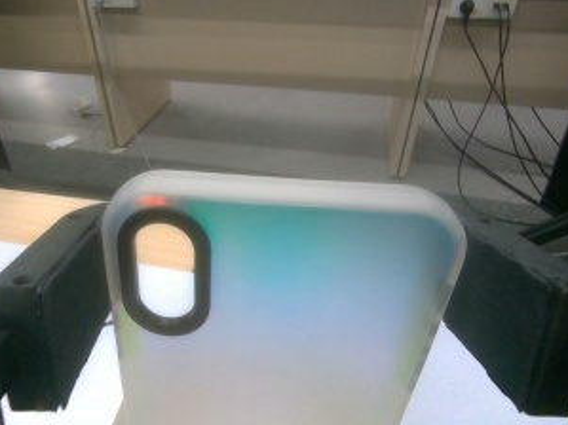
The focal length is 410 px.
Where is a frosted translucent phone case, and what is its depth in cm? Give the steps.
Position in the image: (335, 258)
Endpoints: (113, 297), (447, 297)
Size in the image = 447 - 113 = 334 px
Real size: about 6.6 cm
Depth = focal length * real size / size in the image = 410 * 6.6 / 334 = 8.1 cm
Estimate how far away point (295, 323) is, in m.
0.084
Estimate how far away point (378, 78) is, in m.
1.489
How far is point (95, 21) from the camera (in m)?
1.534
